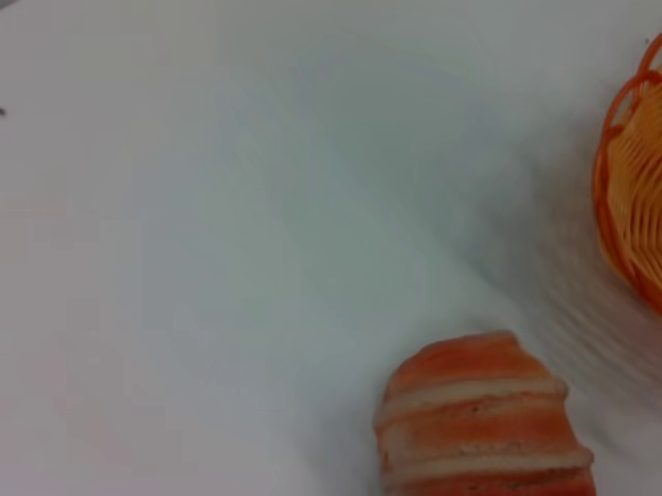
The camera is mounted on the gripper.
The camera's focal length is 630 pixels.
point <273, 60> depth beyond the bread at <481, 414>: 119 millimetres
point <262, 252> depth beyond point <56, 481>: 40 millimetres
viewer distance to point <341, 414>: 228 millimetres
